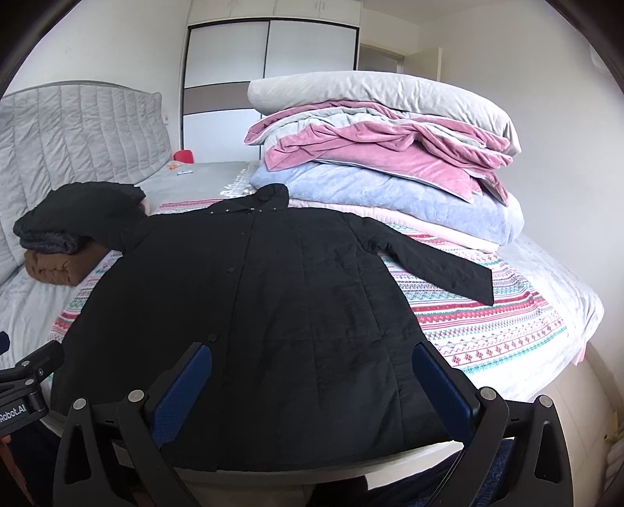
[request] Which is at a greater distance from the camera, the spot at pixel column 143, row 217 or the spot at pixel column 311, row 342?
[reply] The spot at pixel column 143, row 217 is further away.
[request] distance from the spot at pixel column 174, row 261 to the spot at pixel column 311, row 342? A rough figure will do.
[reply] It comes to 34 cm.
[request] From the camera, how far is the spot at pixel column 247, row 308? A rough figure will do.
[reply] 37 cm from the camera.
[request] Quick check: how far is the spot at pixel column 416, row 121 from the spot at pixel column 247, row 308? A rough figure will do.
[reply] Close to 73 cm.
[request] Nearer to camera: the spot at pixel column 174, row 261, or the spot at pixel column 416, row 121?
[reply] The spot at pixel column 174, row 261 is the nearer one.
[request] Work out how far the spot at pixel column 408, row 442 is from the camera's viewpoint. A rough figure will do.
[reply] Close to 20 cm.
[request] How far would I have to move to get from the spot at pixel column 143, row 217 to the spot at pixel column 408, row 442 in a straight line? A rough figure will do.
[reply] About 85 cm.
